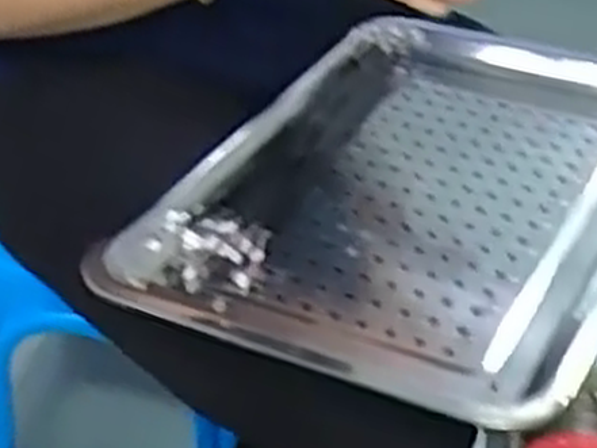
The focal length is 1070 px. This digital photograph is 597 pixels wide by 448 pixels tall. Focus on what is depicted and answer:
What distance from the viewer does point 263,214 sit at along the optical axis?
27.35 inches

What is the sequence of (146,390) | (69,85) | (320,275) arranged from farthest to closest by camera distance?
(146,390)
(69,85)
(320,275)

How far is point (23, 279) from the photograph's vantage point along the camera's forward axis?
92.3 cm

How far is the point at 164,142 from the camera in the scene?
0.770 meters

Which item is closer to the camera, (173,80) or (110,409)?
(173,80)

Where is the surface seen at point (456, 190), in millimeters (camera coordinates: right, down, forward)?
(106, -23, 714)

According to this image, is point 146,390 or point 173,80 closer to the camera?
point 173,80

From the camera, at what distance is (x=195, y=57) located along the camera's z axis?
2.624ft

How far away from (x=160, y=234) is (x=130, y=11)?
0.141 meters

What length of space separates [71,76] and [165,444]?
643mm

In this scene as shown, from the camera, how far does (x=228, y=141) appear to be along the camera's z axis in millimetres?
738

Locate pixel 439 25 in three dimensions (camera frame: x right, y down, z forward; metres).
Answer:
(0.114, -0.162, 0.862)

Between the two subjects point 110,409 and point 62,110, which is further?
point 110,409

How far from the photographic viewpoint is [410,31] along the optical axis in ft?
2.852

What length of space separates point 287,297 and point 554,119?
26.6 cm

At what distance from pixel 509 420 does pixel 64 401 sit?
93.3cm

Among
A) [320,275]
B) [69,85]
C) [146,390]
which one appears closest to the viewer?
[320,275]

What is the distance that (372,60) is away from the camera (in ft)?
2.800

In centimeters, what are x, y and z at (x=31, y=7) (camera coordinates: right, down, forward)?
(-16.0, -13.1, 66.6)

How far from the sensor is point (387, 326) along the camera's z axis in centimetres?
60.4

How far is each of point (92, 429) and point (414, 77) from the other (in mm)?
703

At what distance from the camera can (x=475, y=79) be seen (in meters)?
0.826

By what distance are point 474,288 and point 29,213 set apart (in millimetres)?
374
